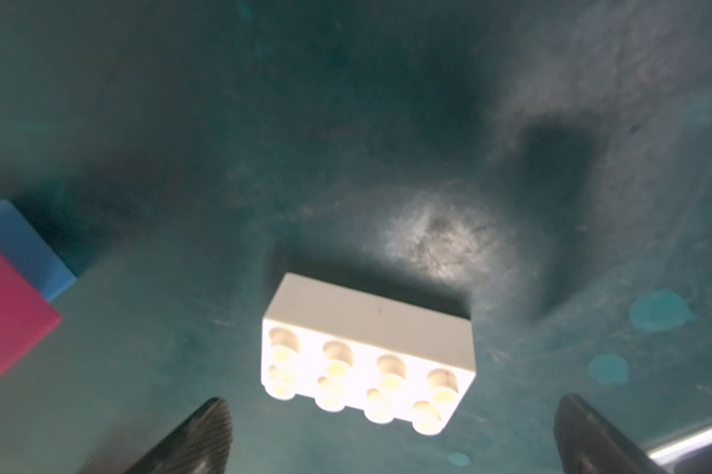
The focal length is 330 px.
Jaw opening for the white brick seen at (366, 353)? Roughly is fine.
It's about 4 centimetres across.
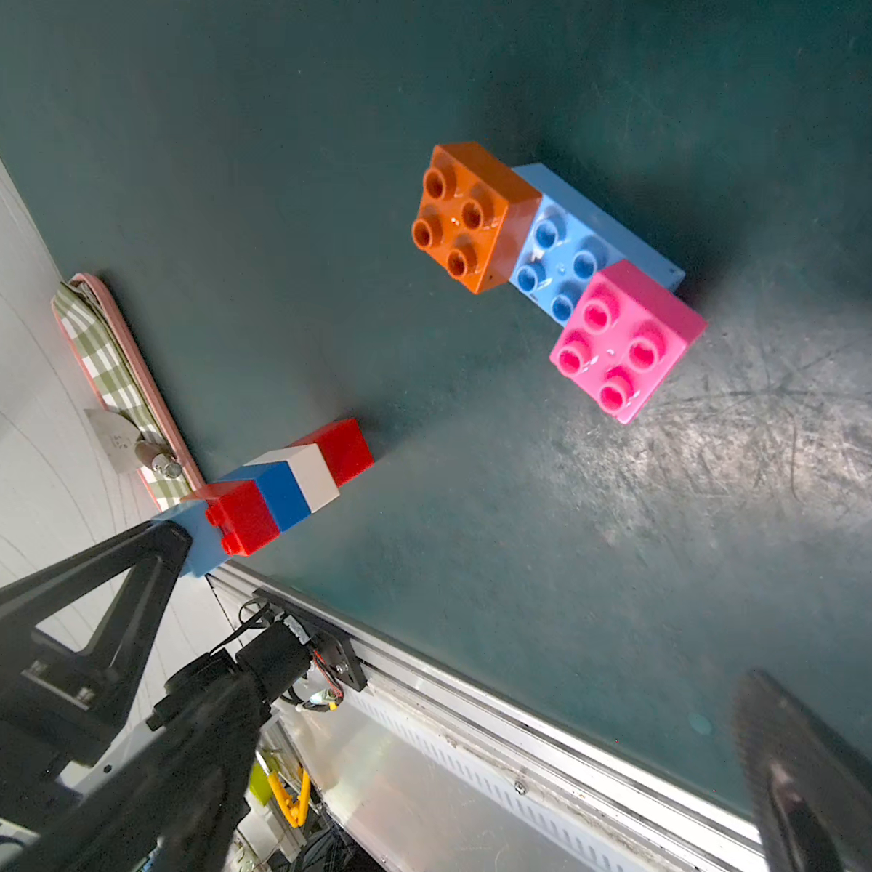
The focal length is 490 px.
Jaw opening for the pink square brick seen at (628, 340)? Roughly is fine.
It's about 3 centimetres across.
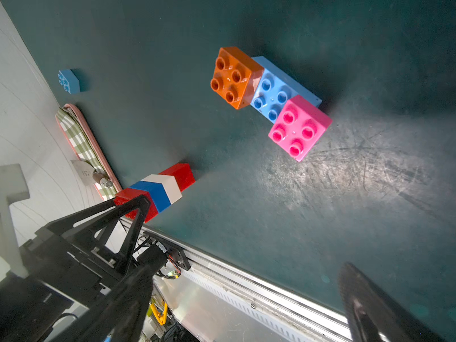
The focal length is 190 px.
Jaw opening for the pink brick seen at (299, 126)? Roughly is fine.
It's about 3 centimetres across.
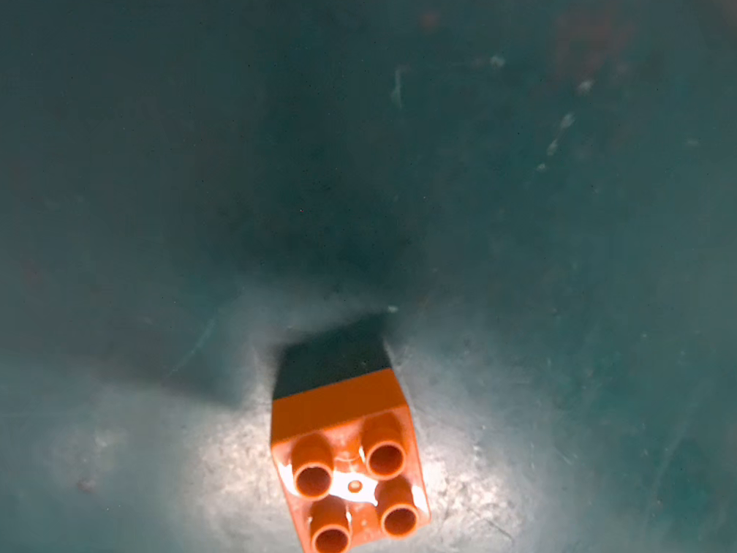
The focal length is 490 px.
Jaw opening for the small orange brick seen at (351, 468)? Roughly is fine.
It's about 3 centimetres across.
